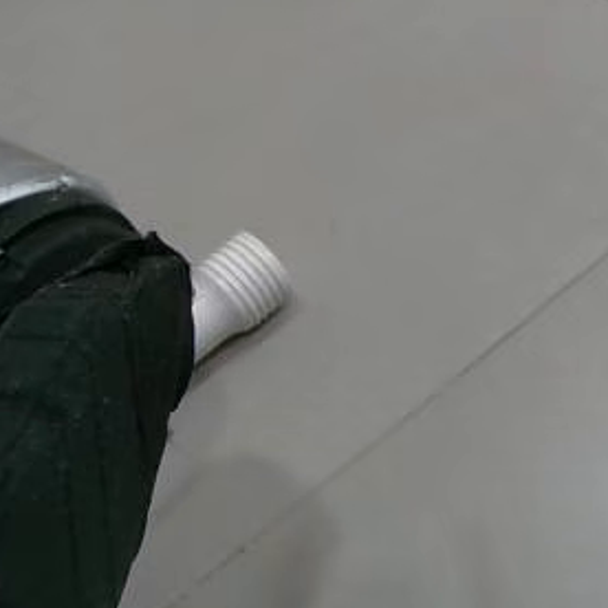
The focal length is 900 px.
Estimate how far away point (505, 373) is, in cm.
51.1
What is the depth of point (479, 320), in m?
0.54
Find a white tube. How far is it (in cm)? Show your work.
Position in the image: (239, 283)
Endpoints: (202, 262), (251, 330)
Apparent size = sqrt((251 - 202)**2 + (330 - 262)**2) = 84 px
True size ~ 5.2 cm
Depth = focal length * true size / apparent size = 900 * 5.2 / 84 = 55.7 cm
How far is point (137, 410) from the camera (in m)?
0.09
